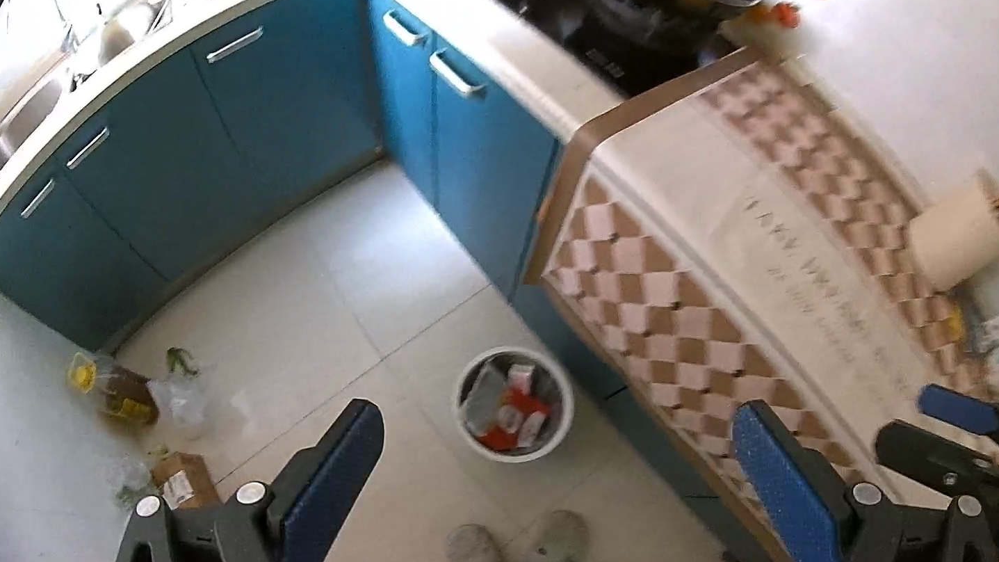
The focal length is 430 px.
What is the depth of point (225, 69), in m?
0.632
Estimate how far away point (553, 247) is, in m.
0.679
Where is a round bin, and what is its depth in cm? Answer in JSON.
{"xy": [503, 357], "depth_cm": 91.1}
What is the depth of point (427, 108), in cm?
82.8
